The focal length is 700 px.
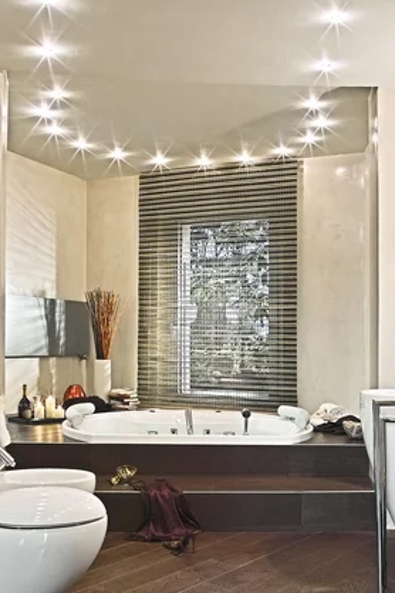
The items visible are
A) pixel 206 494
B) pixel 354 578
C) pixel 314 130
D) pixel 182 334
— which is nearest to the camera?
pixel 354 578

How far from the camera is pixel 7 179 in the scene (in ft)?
19.8

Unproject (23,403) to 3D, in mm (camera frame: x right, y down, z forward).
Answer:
(-1421, 871, 5741)

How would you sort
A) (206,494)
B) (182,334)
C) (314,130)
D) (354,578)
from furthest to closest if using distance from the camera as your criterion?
(182,334)
(314,130)
(206,494)
(354,578)

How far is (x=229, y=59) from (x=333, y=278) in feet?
8.30

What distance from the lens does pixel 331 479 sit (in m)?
4.21

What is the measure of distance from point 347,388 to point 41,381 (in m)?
2.69

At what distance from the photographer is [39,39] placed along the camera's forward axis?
12.6ft

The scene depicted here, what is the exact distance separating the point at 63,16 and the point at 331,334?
348 cm

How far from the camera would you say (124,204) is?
6934 mm

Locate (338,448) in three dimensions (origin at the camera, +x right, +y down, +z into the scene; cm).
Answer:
(89, 95, 436)

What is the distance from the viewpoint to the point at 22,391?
19.8 feet

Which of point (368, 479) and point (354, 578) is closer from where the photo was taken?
point (354, 578)

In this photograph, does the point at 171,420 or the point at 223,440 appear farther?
the point at 171,420

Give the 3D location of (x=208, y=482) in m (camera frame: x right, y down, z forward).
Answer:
(0.06, 1.10, 4.12)

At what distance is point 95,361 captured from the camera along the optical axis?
666cm

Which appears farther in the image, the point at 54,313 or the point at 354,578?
the point at 54,313

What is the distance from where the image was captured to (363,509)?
12.7ft

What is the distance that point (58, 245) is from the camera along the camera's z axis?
6.68 metres

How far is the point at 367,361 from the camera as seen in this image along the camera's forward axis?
584 cm

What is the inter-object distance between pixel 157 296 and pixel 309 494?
3203 millimetres

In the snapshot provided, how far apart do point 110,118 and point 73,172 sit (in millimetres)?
1606

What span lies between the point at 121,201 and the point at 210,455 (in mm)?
3315
